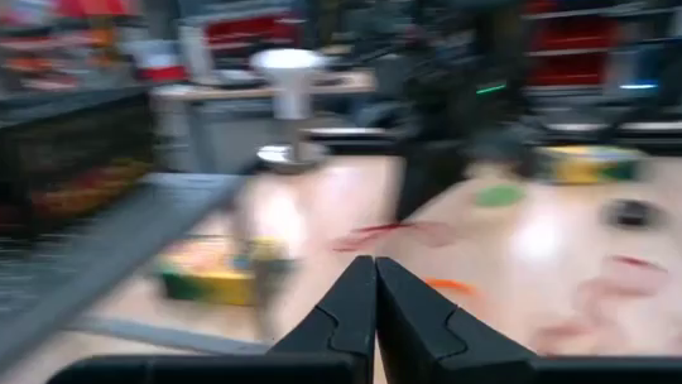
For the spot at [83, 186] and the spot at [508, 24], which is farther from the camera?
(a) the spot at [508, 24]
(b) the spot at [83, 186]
a
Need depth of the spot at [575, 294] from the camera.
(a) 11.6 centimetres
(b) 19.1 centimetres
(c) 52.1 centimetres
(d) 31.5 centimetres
d
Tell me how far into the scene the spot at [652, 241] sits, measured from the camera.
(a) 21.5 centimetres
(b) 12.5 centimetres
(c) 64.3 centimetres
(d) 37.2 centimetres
d
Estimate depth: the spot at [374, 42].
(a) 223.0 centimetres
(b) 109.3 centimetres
a
